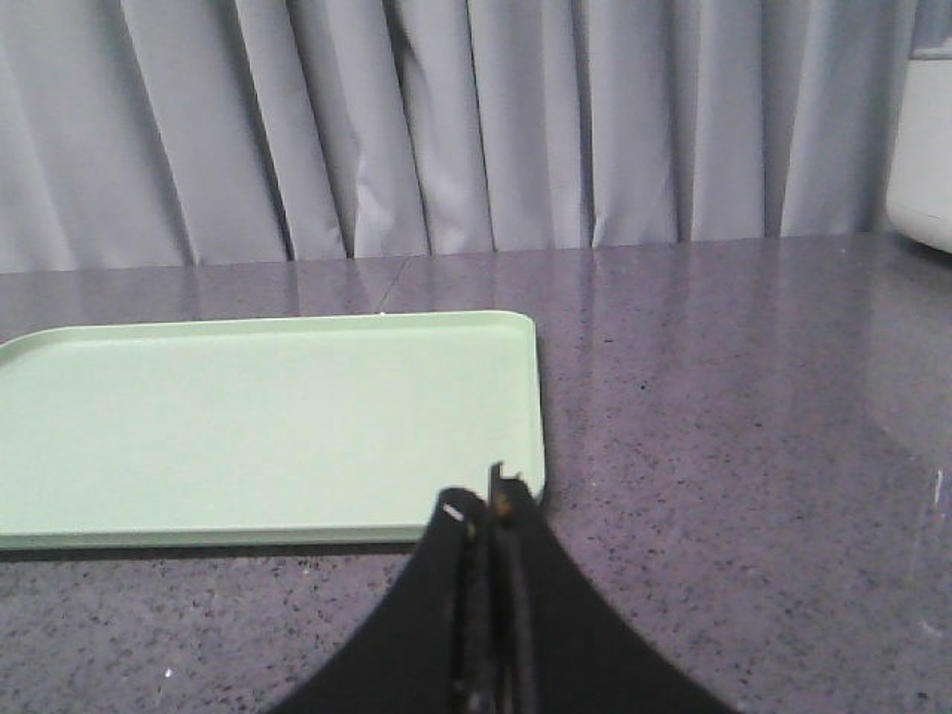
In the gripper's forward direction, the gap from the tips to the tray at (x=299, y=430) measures 9.8 inches.
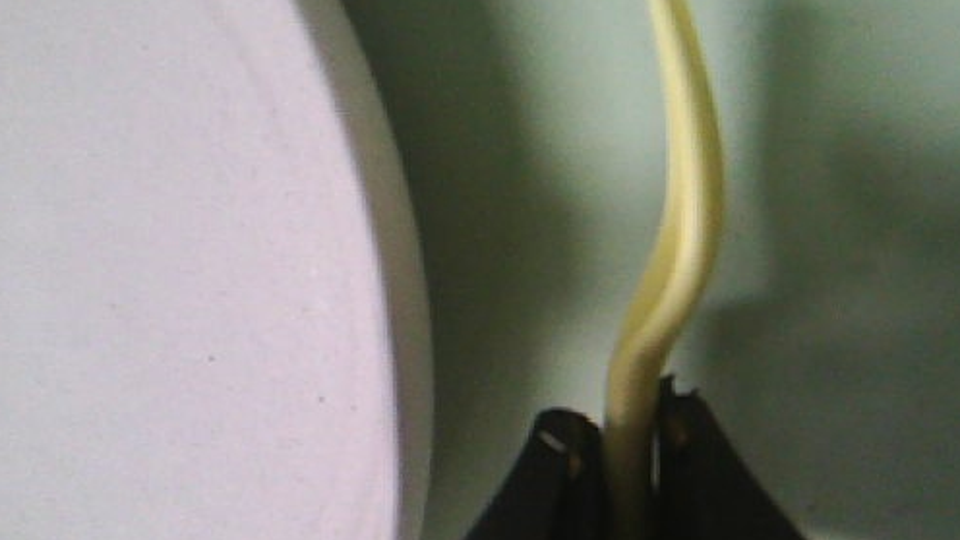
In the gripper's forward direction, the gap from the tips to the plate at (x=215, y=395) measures 2.3 inches.
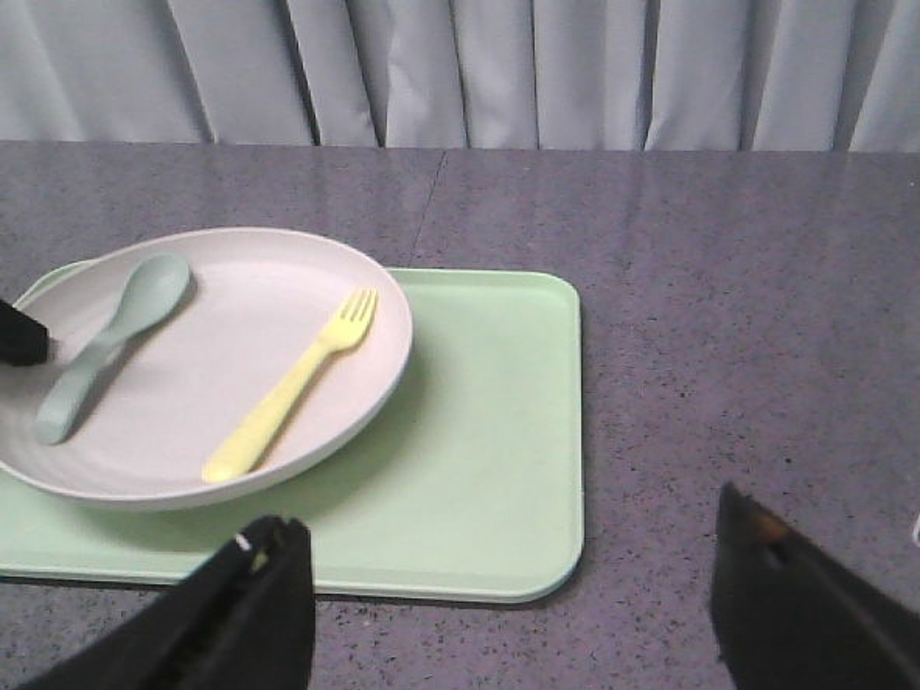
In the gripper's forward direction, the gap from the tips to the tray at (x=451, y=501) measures 9.3 inches.
